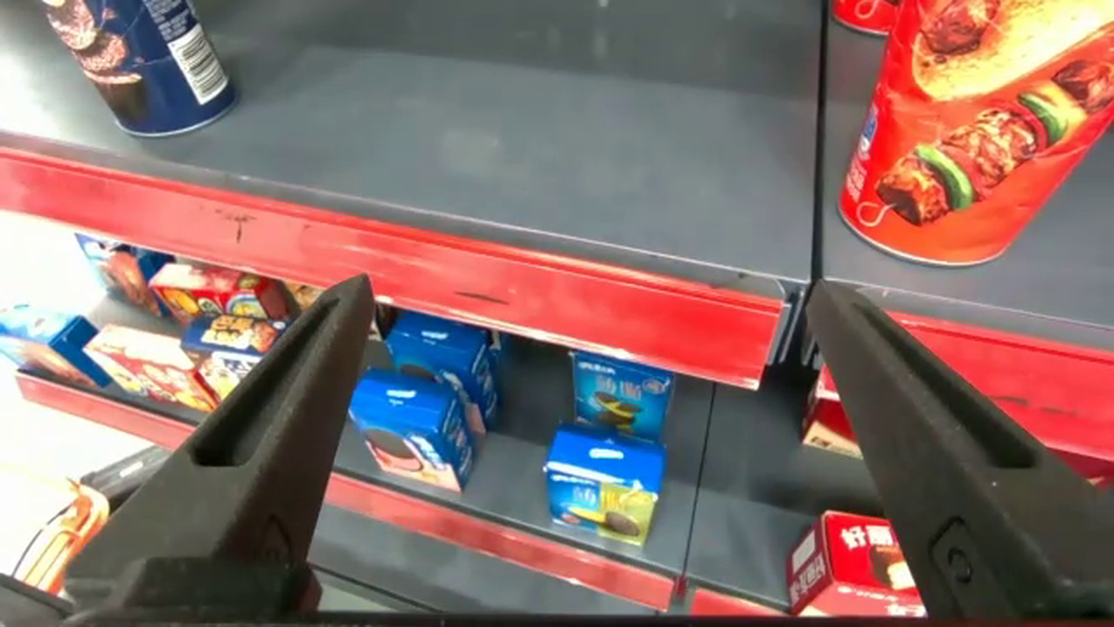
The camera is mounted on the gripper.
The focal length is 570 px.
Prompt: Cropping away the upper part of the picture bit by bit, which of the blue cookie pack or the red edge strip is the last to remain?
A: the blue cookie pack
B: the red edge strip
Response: B

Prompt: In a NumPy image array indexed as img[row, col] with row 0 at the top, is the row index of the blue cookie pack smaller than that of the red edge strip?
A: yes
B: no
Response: A

